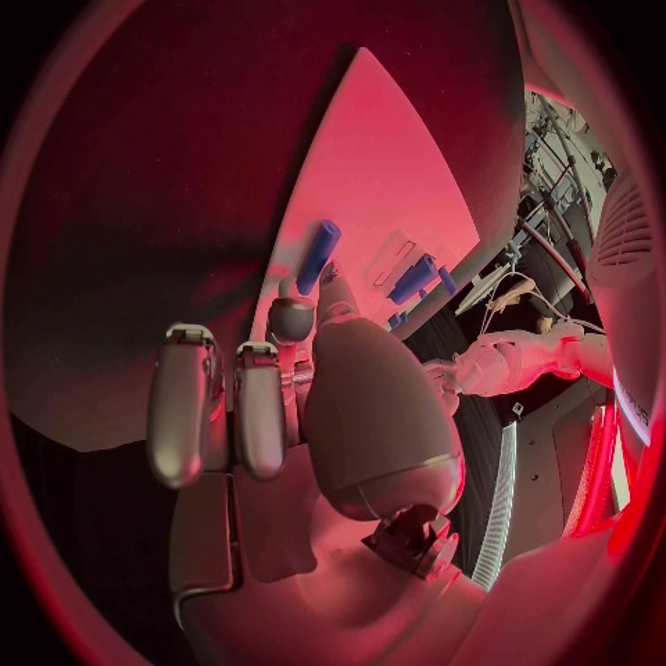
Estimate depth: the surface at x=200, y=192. Approximately 7cm.
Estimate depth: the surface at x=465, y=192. Approximately 16cm.
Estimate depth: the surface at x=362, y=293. Approximately 23cm.
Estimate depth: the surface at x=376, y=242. Approximately 16cm.
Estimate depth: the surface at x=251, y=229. Approximately 10cm.
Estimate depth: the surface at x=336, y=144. Approximately 8cm.
